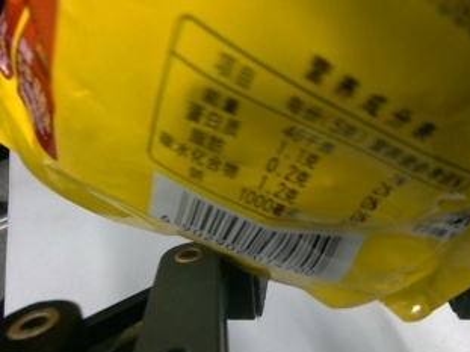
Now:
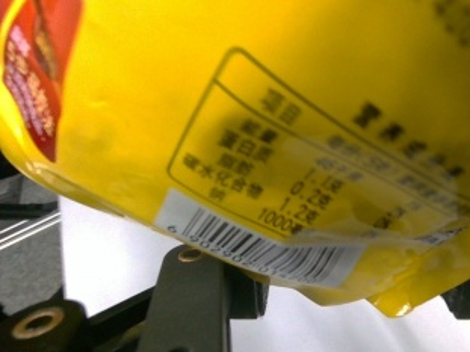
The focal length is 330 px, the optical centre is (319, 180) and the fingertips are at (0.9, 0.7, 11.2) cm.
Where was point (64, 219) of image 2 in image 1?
[11, 227]
